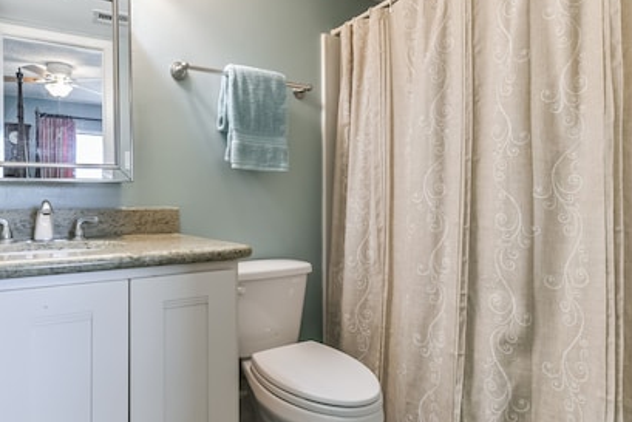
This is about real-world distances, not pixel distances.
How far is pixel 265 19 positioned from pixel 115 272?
1376 mm

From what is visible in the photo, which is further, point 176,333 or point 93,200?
point 93,200

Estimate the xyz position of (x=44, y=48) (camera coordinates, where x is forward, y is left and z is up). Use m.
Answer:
(1.15, 0.93, 0.55)

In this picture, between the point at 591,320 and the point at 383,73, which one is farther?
the point at 383,73

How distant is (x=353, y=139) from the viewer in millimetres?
1822

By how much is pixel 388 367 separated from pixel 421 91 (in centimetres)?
108

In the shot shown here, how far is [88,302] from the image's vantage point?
82cm

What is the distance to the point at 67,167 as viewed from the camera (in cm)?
119

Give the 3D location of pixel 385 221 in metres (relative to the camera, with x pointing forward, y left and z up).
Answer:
(1.67, -0.26, -0.04)

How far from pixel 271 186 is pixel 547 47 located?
1.07 meters

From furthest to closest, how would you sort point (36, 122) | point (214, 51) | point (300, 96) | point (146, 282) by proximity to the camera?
point (300, 96), point (214, 51), point (36, 122), point (146, 282)

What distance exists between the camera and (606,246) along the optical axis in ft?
3.69

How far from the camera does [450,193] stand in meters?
1.43

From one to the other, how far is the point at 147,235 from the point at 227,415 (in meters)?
0.69

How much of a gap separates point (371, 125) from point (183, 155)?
825mm

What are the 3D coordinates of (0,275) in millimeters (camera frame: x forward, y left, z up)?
(693, 660, -136)

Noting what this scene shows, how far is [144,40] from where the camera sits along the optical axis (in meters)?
1.38

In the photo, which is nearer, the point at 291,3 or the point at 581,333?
the point at 581,333

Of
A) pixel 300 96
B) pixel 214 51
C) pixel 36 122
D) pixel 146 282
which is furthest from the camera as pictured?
pixel 300 96

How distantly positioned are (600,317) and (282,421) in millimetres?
897

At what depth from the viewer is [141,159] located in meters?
1.38

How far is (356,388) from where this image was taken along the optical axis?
1.22 m

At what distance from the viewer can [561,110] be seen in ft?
3.98
